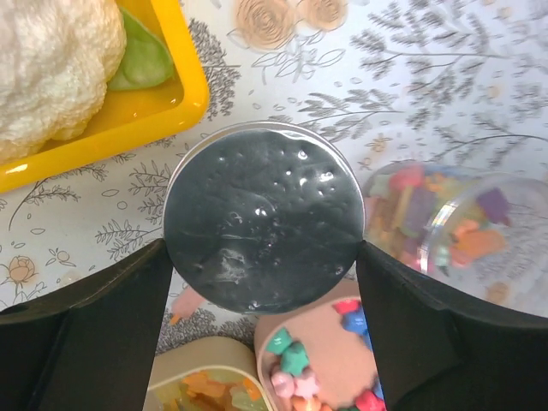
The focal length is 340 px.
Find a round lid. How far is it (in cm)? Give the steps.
Position in the image: (263, 211)
Edge pixels: (163, 217), (364, 217)
Span in pixels = 364 - 163 = 201 px
Physical span ≈ 8.1 cm
Depth = focal length * physical span / span in pixels = 340 * 8.1 / 201 = 13.7 cm
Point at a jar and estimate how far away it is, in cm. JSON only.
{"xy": [442, 227], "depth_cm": 16.7}
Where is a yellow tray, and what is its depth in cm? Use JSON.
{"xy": [121, 128], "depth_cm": 16.3}
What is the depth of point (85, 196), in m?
0.23
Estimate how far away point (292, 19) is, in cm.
22.1
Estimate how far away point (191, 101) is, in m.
0.17
